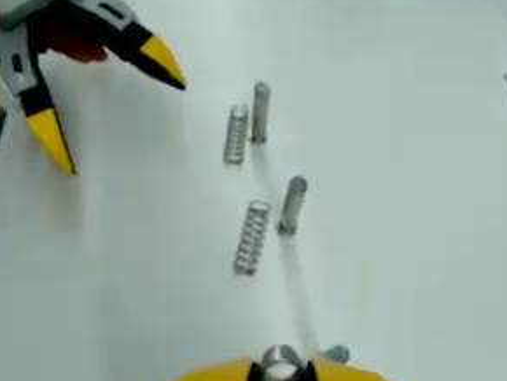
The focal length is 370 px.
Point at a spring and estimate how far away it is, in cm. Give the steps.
Position in the image: (252, 236)
Opposite edges: (243, 273), (261, 202)
Size in the image = √((261 − 243)² + (273 − 202)²) = 73 px
True size ≈ 5.3 cm
Depth = focal length × true size ÷ size in the image = 370 × 5.3 ÷ 73 = 26.9 cm
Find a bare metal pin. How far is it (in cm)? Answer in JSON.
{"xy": [296, 194], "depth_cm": 21.6}
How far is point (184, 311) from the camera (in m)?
0.225
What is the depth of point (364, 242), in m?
0.265
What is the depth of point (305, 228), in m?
0.265
